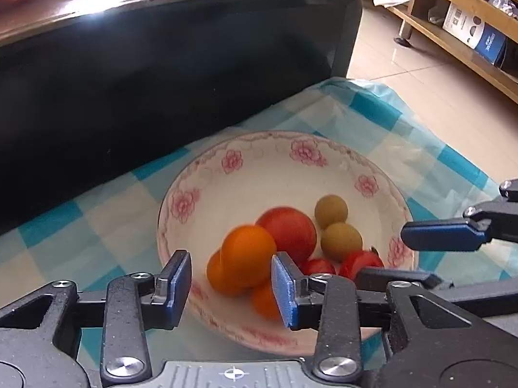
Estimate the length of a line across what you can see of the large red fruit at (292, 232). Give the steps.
True span ~ 3.9 cm
Edge pixels: (269, 209), (312, 253)
Apparent span = sqrt((312 - 269)**2 + (253 - 209)**2) = 62 px
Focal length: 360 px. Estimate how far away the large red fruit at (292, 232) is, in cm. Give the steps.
Depth = focal length * true span / apparent span = 360 * 3.9 / 62 = 22.6 cm
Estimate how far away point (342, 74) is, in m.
0.378
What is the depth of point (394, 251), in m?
0.229
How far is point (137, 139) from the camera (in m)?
0.285
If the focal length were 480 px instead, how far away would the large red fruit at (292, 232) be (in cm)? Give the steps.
Depth = focal length * true span / apparent span = 480 * 3.9 / 62 = 30.2 cm
